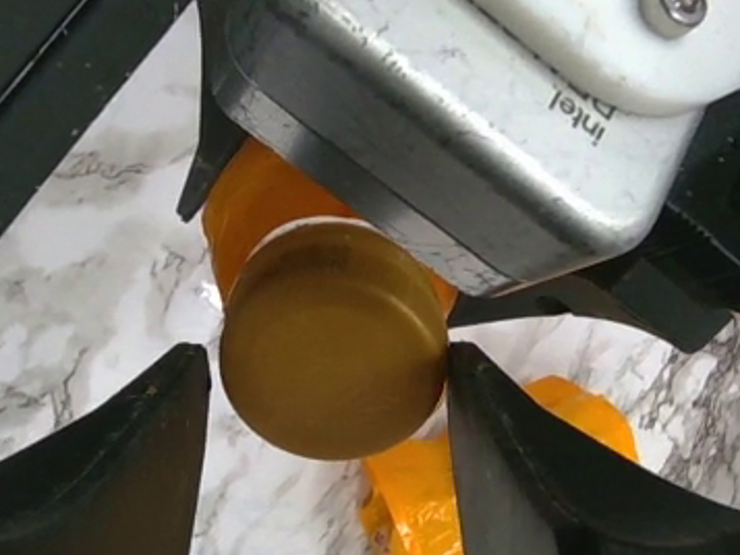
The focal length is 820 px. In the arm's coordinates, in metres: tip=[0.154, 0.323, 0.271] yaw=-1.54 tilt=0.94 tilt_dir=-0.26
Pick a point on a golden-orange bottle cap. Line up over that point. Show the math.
Golden-orange bottle cap: at (336, 334)
Where the gripper would land: (324, 364)
Gap right in the image: about -0.003 m
Gap up in the image: about 0.006 m
Image right, in the arm's axes = (cos(yaw), sin(yaw)) = (cos(-1.54), sin(-1.54)) = (0.031, -1.000)
Image up, in the arm's axes = (-sin(yaw), cos(yaw)) = (1.000, 0.031)
Move = gap right * image right + gap up * image up = -0.003 * (0.031, -1.000) + 0.006 * (1.000, 0.031) = (0.006, 0.003) m
Goal = tip + move = (0.154, 0.323) + (0.006, 0.003) = (0.160, 0.326) m
Length of the move = sqrt(0.006^2 + 0.003^2) = 0.007 m
Lined up before moving (within 0.02 m)? 0.007 < 0.02, so yes
